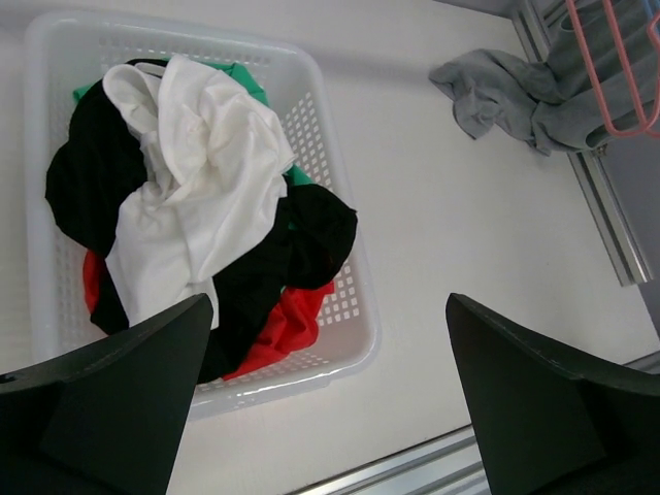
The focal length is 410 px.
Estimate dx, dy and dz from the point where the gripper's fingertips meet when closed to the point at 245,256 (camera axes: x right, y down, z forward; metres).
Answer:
(-0.062, -0.015, 0.149)

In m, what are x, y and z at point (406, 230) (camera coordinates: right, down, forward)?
(0.101, -0.032, 0.554)

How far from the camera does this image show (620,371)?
7.8 centimetres

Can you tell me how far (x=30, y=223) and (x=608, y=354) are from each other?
0.779 metres

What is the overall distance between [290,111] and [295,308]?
22.8cm

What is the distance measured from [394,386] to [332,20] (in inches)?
21.27

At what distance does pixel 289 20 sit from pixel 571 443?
64.1 cm

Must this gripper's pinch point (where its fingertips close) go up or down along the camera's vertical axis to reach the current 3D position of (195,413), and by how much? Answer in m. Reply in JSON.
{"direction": "down", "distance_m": 0.098}

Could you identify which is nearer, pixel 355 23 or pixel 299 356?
pixel 299 356

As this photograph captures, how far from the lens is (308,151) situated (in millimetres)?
437

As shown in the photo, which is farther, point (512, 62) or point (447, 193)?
point (512, 62)

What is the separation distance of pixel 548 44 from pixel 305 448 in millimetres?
860

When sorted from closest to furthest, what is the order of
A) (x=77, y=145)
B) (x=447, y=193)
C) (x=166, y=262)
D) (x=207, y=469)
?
(x=166, y=262) < (x=77, y=145) < (x=207, y=469) < (x=447, y=193)

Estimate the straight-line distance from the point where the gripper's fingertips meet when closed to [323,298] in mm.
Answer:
268

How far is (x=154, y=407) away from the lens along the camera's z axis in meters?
0.103

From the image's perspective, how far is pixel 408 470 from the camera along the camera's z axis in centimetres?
45.0

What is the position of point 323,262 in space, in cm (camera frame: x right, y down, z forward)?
(-0.8, 0.8, 36.9)

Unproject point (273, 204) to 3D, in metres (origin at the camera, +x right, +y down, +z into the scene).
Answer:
(-0.046, -0.038, 0.314)

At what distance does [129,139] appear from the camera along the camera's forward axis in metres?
0.325

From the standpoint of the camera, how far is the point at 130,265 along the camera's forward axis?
0.274m

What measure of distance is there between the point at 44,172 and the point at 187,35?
188mm

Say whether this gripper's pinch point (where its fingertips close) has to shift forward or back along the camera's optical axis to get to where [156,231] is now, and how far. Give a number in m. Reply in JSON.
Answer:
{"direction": "forward", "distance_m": 0.131}

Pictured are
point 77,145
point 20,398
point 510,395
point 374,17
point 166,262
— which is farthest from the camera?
point 374,17

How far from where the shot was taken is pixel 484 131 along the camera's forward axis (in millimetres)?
680

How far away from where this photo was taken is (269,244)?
0.312 m

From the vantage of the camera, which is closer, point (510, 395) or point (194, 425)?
point (510, 395)

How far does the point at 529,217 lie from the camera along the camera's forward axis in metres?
0.669
